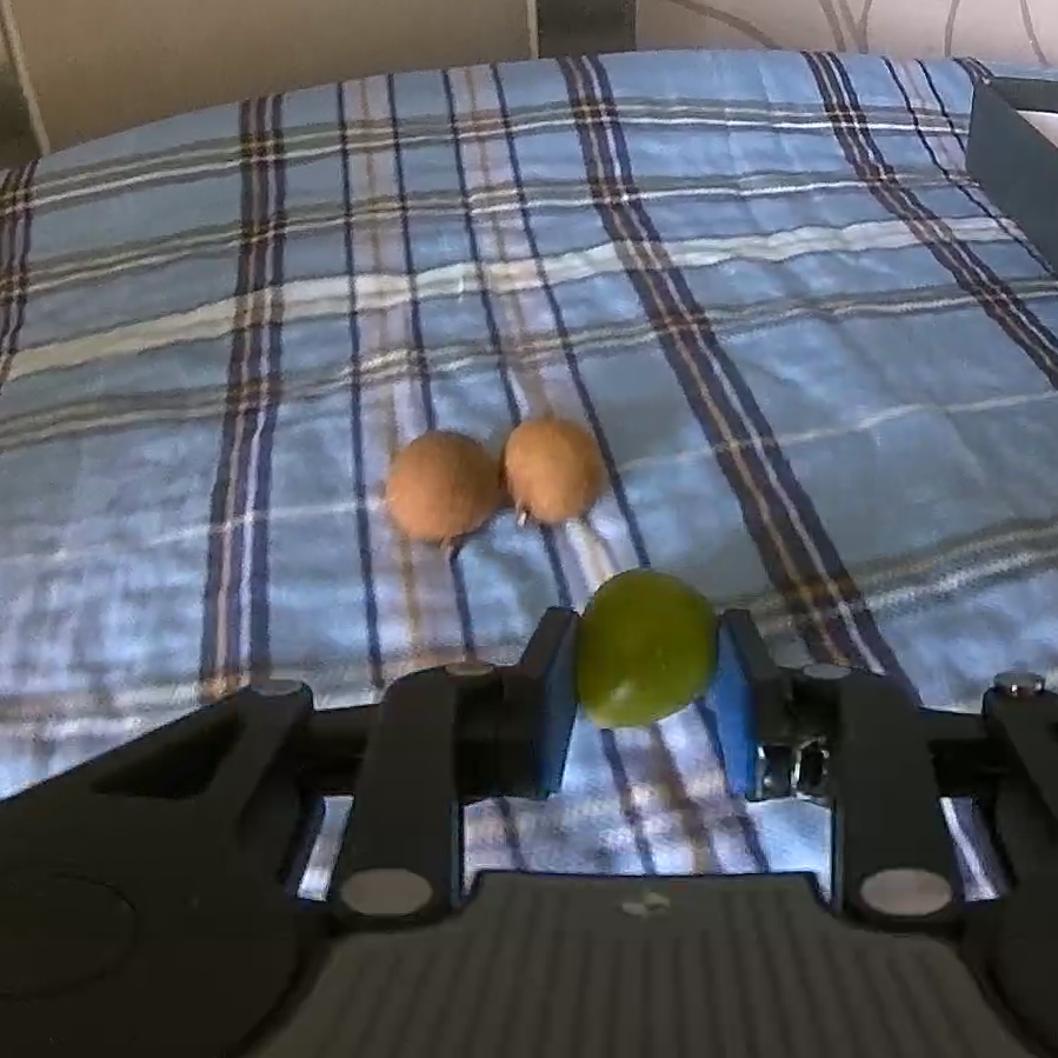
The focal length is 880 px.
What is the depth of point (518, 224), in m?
0.294
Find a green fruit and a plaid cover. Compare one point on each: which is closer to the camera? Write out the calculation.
Green fruit: at (647, 634), depth: about 13.3 cm
Plaid cover: at (46, 459), depth: about 20.9 cm
Compare the depths: 13.3 < 20.9
Answer: green fruit
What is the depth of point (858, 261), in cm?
28.3
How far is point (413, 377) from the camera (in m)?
0.235
